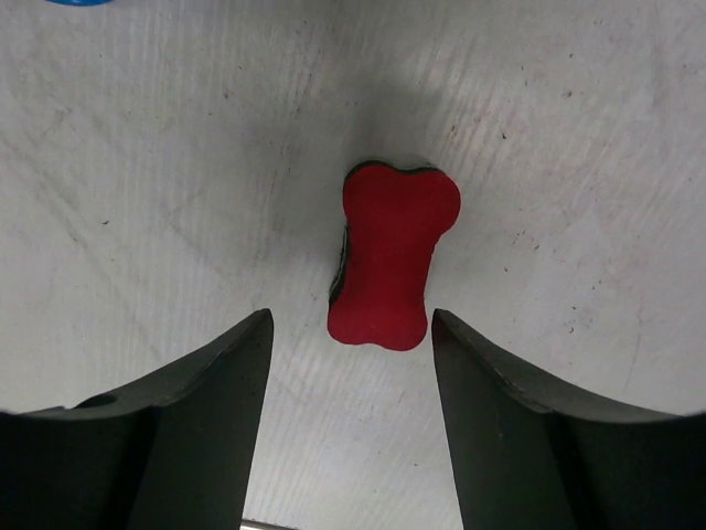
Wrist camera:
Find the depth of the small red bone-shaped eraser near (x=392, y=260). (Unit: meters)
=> 0.151 m
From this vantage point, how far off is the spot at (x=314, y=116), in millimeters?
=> 149 mm
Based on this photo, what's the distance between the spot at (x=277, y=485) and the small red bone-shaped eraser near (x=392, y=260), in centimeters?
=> 15.7 cm
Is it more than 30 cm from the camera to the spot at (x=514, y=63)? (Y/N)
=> N
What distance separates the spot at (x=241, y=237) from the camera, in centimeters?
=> 16.9 cm
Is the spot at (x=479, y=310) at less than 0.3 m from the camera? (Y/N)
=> Y
